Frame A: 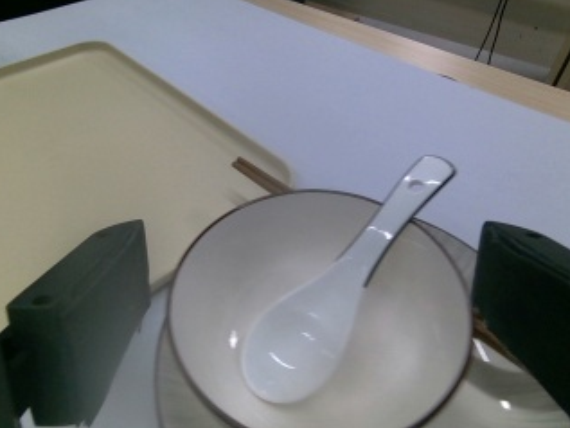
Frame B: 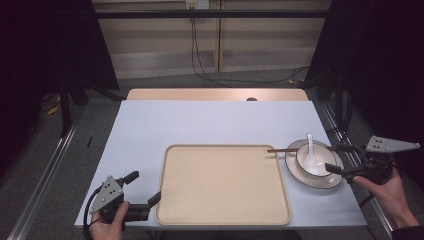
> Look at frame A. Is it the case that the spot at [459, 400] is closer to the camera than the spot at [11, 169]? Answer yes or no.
Yes.
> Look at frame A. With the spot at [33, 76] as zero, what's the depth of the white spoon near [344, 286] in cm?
Roughly -26 centimeters.
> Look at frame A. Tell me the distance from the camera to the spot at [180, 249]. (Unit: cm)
Roughly 26 centimeters.
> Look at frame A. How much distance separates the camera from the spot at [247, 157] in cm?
Roughly 32 centimeters.
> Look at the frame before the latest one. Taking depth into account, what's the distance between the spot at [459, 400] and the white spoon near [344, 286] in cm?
Roughly 8 centimeters.
